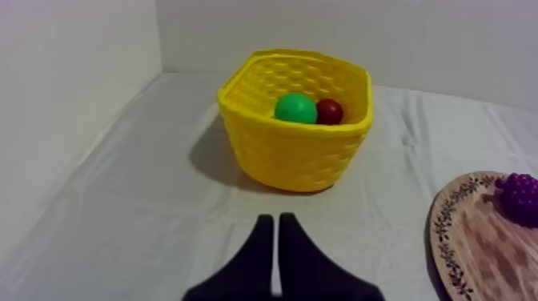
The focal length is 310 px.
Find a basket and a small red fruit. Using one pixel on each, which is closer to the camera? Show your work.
Basket: at (297, 144), depth ~ 33.2 cm
Small red fruit: at (329, 112), depth ~ 48.3 cm
Depths: 33.2 < 48.3
Answer: basket
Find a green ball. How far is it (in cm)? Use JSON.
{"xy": [297, 108], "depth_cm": 45.8}
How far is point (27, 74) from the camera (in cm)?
30.8
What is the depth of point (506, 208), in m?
0.34
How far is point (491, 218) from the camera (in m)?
0.33
